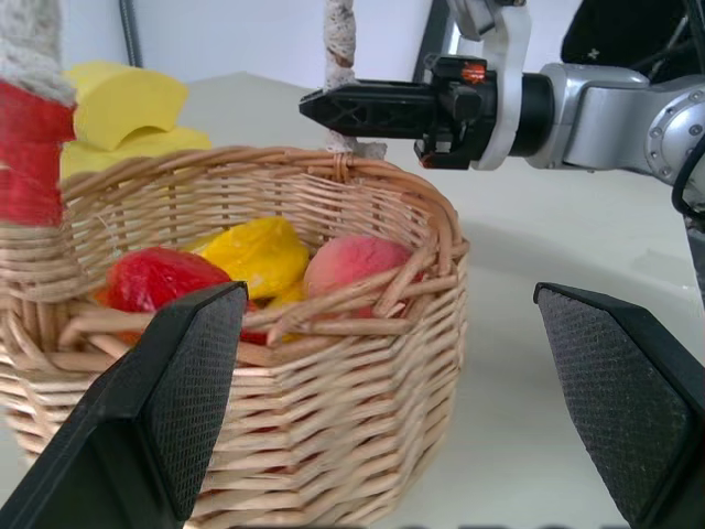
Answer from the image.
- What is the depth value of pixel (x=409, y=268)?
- 147 mm
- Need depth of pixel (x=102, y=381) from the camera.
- 64 mm
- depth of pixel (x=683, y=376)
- 62 mm
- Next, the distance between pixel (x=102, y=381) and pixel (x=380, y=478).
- 130 mm
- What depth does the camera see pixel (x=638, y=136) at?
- 237 mm
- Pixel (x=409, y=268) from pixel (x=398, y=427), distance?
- 58 mm
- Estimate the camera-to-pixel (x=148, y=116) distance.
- 407 mm
